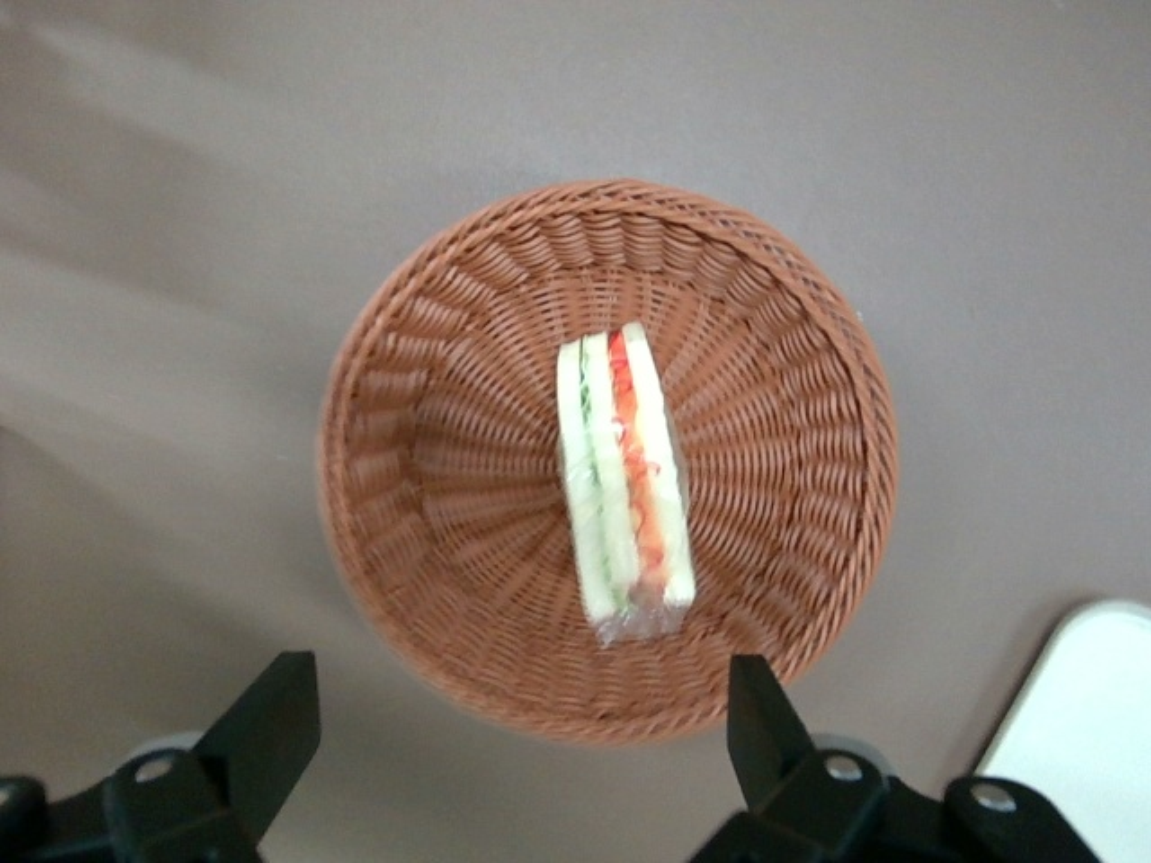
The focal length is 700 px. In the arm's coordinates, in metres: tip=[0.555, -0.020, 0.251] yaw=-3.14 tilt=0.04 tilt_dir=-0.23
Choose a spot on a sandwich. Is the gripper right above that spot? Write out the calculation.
Sandwich: at (621, 486)
Where the gripper would land: (565, 506)
Offset right in the image ≈ 0.025 m
Offset up in the image ≈ 0.009 m
Image right, in the arm's axes = (cos(yaw), sin(yaw)) = (cos(-3.14), sin(-3.14)) = (-1.000, -0.002)
Image up, in the arm's axes = (-sin(yaw), cos(yaw)) = (0.002, -1.000)
Move = offset right × image right + offset up × image up = 0.025 × (-1.000, -0.002) + 0.009 × (0.002, -1.000) = (-0.025, -0.009) m
Target = tip + move = (0.555, -0.020) + (-0.025, -0.009) = (0.530, -0.029) m
Length of the move = √((-0.025)² + (-0.009)²) = 0.027 m
Lined up (within 0.02 m)? 0.027 ≥ 0.02, so no
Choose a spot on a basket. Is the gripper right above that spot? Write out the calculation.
Basket: at (414, 362)
Where the gripper would land: (565, 506)
Offset right in the image ≈ -0.085 m
Offset up in the image ≈ 0.061 m
Image right, in the arm's axes = (cos(yaw), sin(yaw)) = (cos(-3.14), sin(-3.14)) = (-1.000, -0.002)
Image up, in the arm's axes = (-sin(yaw), cos(yaw)) = (0.002, -1.000)
Move = offset right × image right + offset up × image up = -0.085 × (-1.000, -0.002) + 0.061 × (0.002, -1.000) = (0.085, -0.061) m
Target = tip + move = (0.555, -0.020) + (0.085, -0.061) = (0.640, -0.081) m
Length of the move = √(0.085² + (-0.061)²) = 0.105 m
Lined up (within 0.02 m)? 0.105 ≥ 0.02, so no
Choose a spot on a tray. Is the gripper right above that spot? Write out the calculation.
Tray: at (1096, 718)
Where the gripper would land: (565, 506)
Offset right in the image ≈ 0.317 m
Offset up in the image ≈ -0.160 m
Image right, in the arm's axes = (cos(yaw), sin(yaw)) = (cos(-3.14), sin(-3.14)) = (-1.000, -0.002)
Image up, in the arm's axes = (-sin(yaw), cos(yaw)) = (0.002, -1.000)
Move = offset right × image right + offset up × image up = 0.317 × (-1.000, -0.002) + (-0.160) × (0.002, -1.000) = (-0.317, 0.159) m
Target = tip + move = (0.555, -0.020) + (-0.317, 0.159) = (0.238, 0.139) m
Length of the move = √((-0.317)² + 0.159²) = 0.355 m
Lined up (within 0.02 m)? 0.355 ≥ 0.02, so no
